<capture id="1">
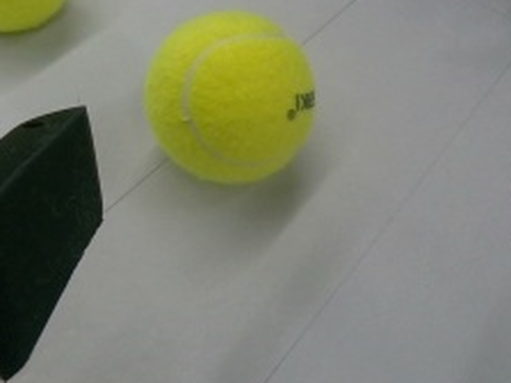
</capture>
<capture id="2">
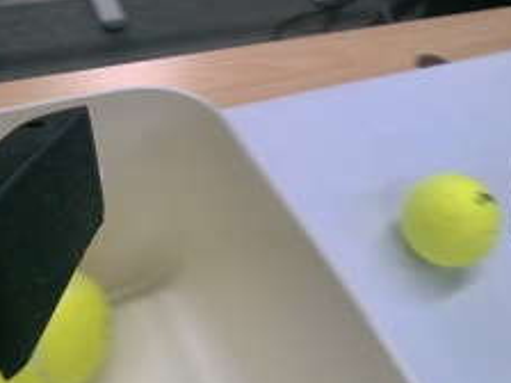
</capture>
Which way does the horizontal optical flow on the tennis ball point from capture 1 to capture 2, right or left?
right
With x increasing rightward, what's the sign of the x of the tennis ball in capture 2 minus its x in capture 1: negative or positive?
positive
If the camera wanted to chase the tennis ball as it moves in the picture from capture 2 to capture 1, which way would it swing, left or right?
left
